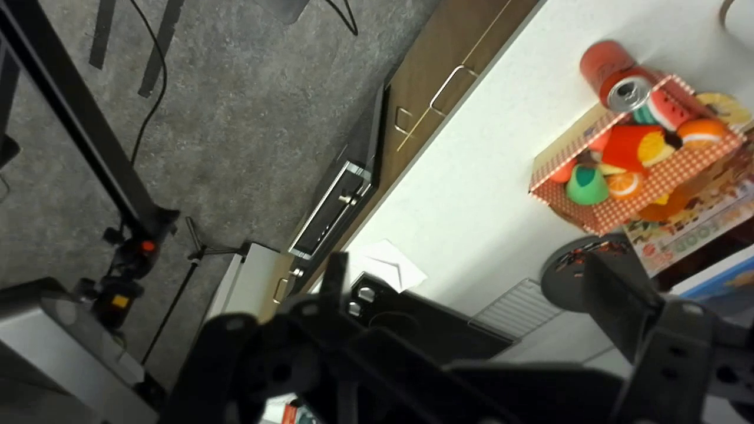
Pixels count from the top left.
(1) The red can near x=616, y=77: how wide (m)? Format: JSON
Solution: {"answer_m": 0.070}
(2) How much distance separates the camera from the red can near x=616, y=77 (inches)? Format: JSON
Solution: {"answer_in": 23.3}
